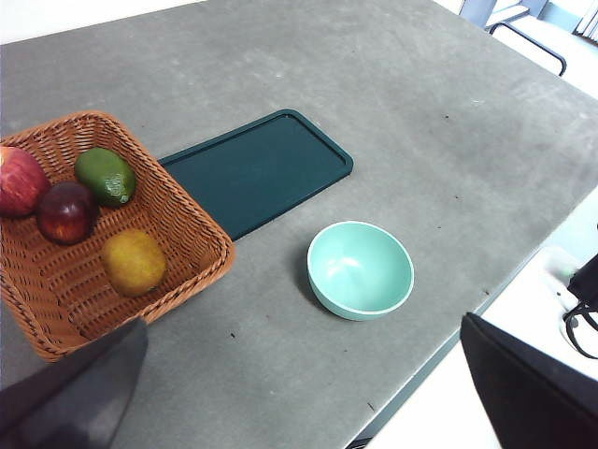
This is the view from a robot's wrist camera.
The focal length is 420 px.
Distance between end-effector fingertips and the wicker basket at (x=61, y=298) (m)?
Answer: Around 0.401m.
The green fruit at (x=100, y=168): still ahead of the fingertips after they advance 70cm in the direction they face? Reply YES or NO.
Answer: NO.
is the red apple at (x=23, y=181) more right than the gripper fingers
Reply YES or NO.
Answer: NO.
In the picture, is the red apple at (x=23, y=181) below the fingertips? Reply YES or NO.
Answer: NO.
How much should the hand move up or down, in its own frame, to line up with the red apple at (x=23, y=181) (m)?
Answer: 0.043m down.
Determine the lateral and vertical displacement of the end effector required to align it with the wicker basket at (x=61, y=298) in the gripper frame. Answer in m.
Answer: 0.250m to the left, then 0.151m down.
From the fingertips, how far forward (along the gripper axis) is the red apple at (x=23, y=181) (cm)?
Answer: Around 32.8cm.
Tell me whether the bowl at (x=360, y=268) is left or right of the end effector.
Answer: Right.
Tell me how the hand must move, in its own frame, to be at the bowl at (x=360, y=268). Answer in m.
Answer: 0.065m to the right, then 0.162m down, then 0.364m forward.
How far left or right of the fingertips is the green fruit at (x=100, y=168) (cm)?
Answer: 23.1cm to the left.
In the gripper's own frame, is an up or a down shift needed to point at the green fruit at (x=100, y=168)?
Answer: Down.
